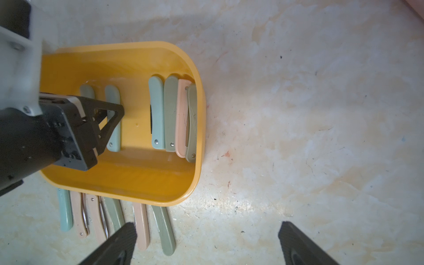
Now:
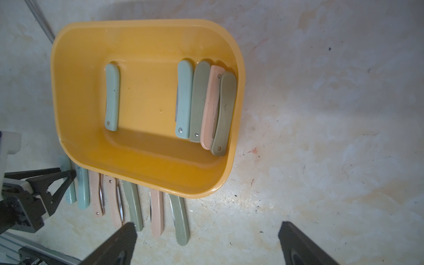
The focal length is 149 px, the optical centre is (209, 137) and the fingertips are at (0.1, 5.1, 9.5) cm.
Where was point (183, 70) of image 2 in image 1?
[154, 86]
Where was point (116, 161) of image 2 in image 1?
[97, 179]
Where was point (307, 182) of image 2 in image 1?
[277, 179]
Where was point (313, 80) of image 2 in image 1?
[271, 85]
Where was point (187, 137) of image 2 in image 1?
[163, 147]
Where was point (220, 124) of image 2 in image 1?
[191, 132]
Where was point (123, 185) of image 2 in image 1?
[105, 202]
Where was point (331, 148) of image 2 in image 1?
[294, 145]
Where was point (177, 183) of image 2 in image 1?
[157, 193]
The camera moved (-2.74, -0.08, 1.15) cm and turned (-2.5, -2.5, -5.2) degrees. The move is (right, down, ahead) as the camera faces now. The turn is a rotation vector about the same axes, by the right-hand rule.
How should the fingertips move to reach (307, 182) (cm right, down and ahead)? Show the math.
Same point in image 1: (277, 179)
Lens distortion: small
Without the rotation = (277, 179) rotated by (2.5, 2.5, 5.2) degrees = (280, 179)
Shift in x = 280 - 307 = -27 px
Pixels from centre = 280 - 209 = 71 px
Depth = (focal length * move right - pixels from centre * move ahead) / shift = (149 * (-2.74) - 71 * 1.15) / (-27) = (-408.26 - 81.65) / (-27) = -489.91 / (-27) = 18.1 cm
Right of the camera ~ 12.0 cm
Down from the camera ~ 5.1 cm
Offset = (right, down, depth) - fingertips = (12.0, 5.1, 18.1) - (0.1, 5.1, 9.5) = (11.9, 0.0, 8.6) cm
Would closing now pinch that exact spot? no
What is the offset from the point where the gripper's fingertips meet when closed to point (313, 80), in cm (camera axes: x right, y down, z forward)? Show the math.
Same point in image 1: (271, 85)
Lens distortion: small
Without the rotation = (271, 85) rotated by (2.5, 2.5, 5.2) degrees = (285, 83)
Shift in x = 285 - 313 = -28 px
Pixels from centre = 285 - 209 = 76 px
Depth = (focal length * move right - pixels from centre * move ahead) / shift = (149 * (-2.74) - 76 * 1.15) / (-28) = (-408.26 - 87.4) / (-28) = -495.66 / (-28) = 17.7 cm
Right of the camera ~ 12.4 cm
Down from the camera ~ -6.3 cm
Offset = (right, down, depth) - fingertips = (12.4, -6.3, 17.7) - (0.1, 5.1, 9.5) = (12.3, -11.4, 8.2) cm
Would closing now pinch that exact spot? no
